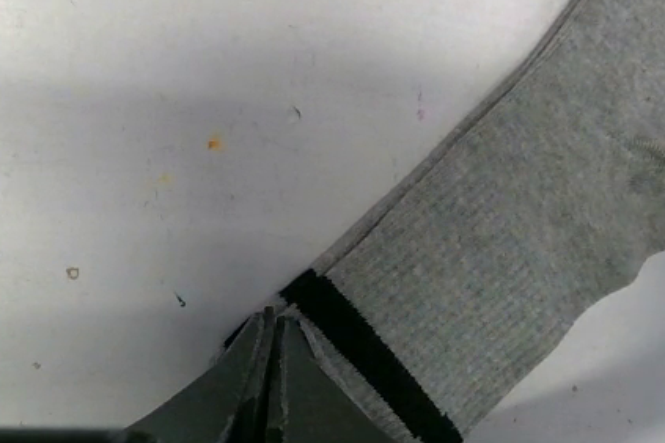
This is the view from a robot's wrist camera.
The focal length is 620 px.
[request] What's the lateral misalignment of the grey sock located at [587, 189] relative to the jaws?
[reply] Right 3.7 inches
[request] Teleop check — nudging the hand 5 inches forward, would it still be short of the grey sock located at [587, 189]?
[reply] No
